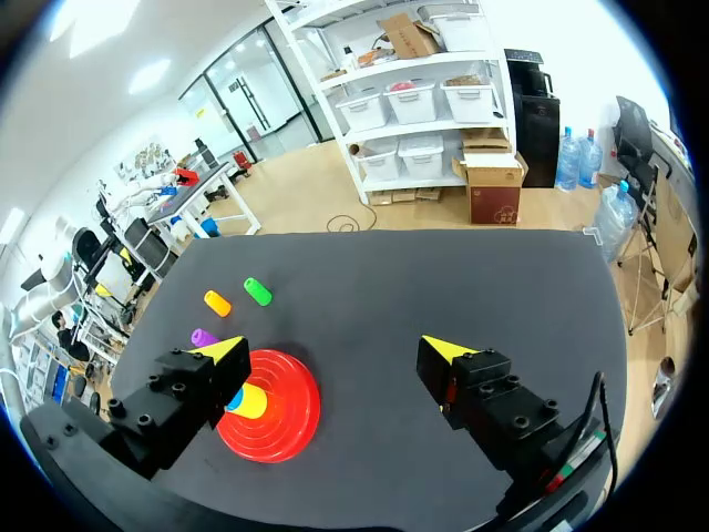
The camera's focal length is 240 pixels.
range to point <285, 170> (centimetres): 317.7
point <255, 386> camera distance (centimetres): 26.1
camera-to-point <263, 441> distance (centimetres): 21.9
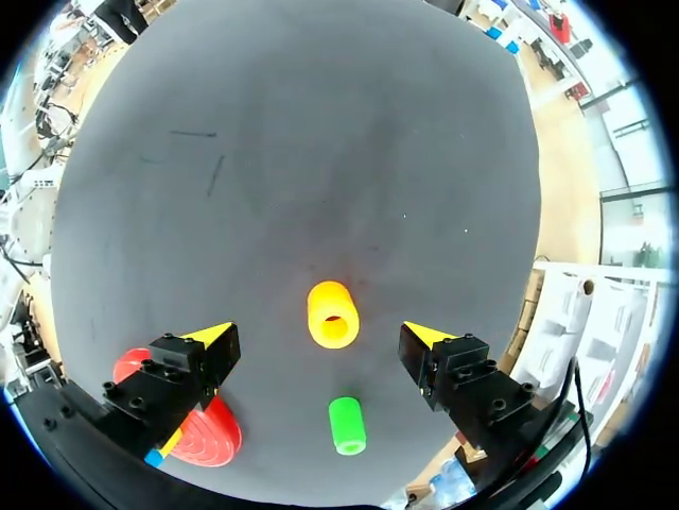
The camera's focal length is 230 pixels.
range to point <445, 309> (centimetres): 16.6
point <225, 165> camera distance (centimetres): 15.9
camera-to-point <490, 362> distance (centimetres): 6.0
